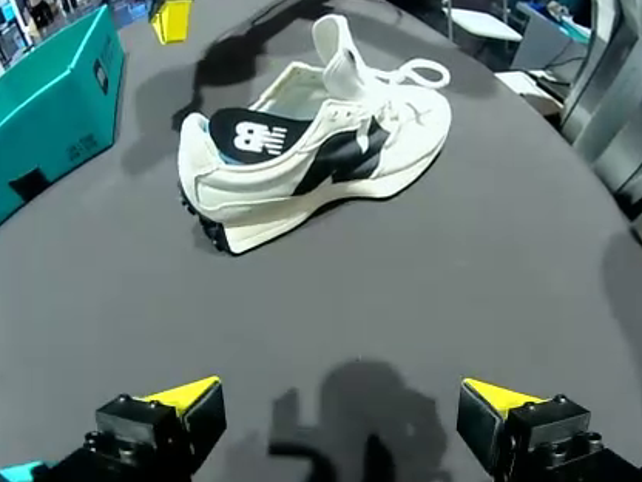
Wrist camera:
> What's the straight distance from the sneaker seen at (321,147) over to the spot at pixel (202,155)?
89 millimetres
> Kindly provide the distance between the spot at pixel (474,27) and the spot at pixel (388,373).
1773 millimetres
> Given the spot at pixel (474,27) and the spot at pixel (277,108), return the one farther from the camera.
the spot at pixel (474,27)
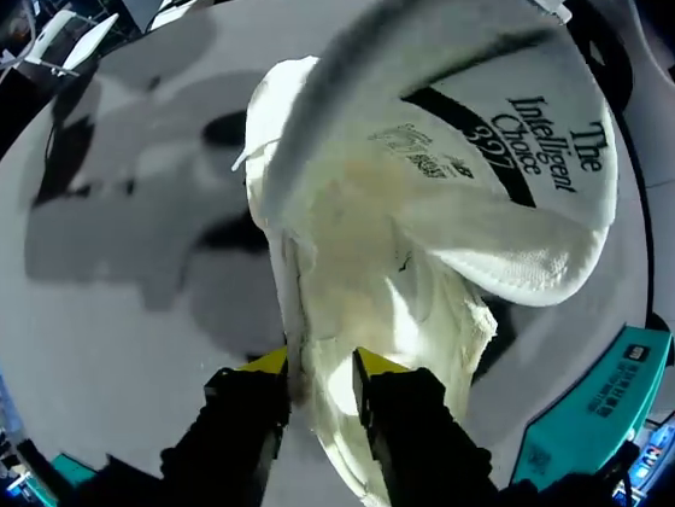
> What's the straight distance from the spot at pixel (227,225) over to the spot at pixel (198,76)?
160 millimetres
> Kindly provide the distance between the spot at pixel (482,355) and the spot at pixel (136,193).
339 millimetres
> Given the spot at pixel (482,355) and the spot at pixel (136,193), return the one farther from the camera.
the spot at pixel (482,355)
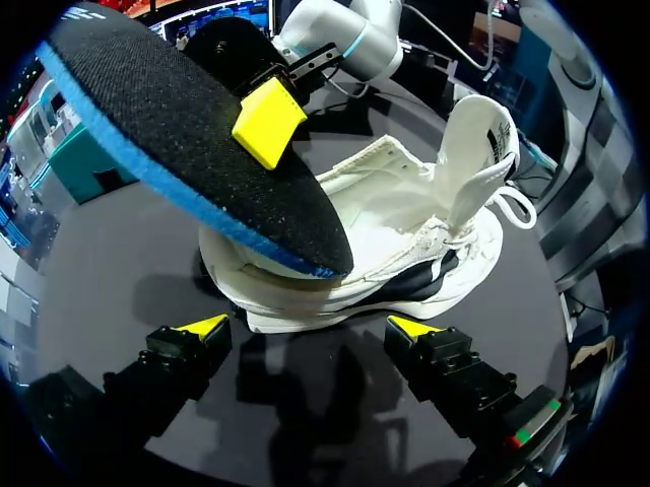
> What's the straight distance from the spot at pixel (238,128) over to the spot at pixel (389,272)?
91 millimetres
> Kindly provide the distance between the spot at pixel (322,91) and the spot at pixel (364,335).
549 millimetres
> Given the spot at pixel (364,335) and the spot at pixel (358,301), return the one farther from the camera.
the spot at pixel (364,335)
